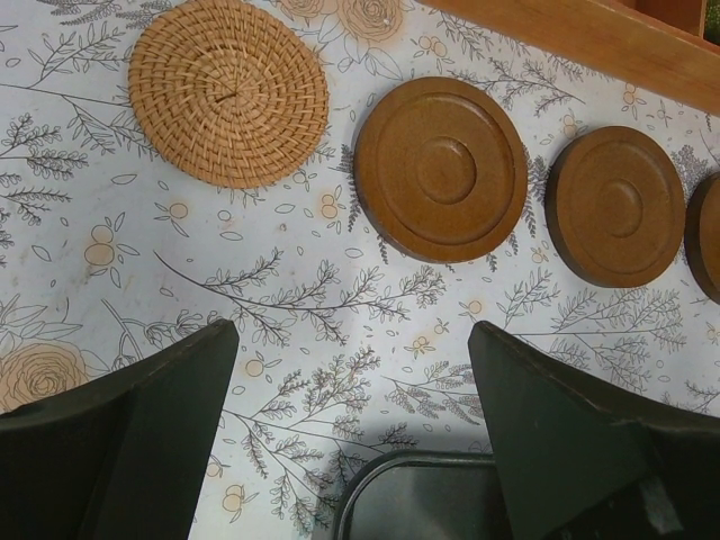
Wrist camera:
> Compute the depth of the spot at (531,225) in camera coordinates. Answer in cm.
approx. 28 cm
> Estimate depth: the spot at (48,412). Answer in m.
approx. 0.07 m
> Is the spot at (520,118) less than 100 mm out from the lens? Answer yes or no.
no
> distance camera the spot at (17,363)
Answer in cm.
approx. 20 cm
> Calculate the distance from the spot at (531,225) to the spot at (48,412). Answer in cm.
approx. 27 cm
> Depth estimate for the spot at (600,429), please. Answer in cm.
approx. 7 cm
